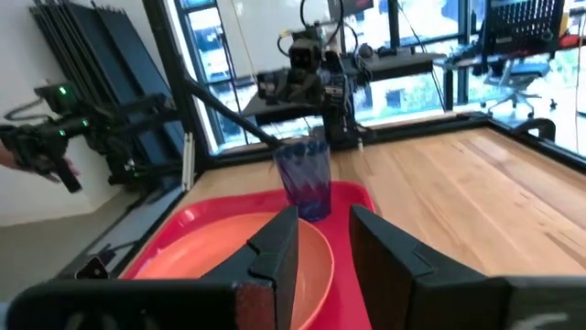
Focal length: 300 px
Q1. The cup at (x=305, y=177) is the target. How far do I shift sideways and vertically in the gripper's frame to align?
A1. right: 1 mm and down: 117 mm

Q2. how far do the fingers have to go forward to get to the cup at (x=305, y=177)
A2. 316 mm

